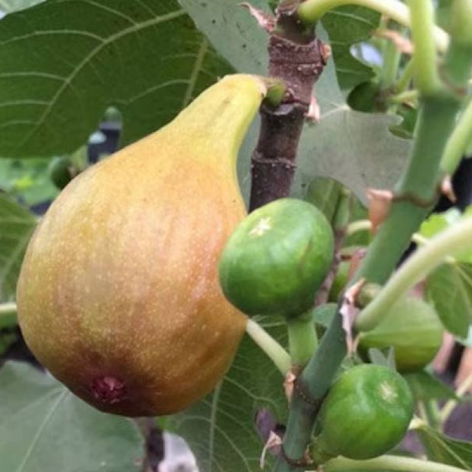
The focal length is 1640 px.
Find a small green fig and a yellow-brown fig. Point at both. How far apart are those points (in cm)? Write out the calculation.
Small green fig: pixel (277, 258), depth ≈ 33.0 cm
Yellow-brown fig: pixel (144, 264), depth ≈ 35.8 cm
Gap across the image ≈ 2.8 cm
Depth gap = 35.8 - 33.0 = 2.8 cm
Total distance = sqrt(gap across the image^2 + depth gap^2) = sqrt(2.8^2 + 2.8^2) = 4.0 cm
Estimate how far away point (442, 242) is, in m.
0.295
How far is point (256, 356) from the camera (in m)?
0.452
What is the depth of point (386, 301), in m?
0.315
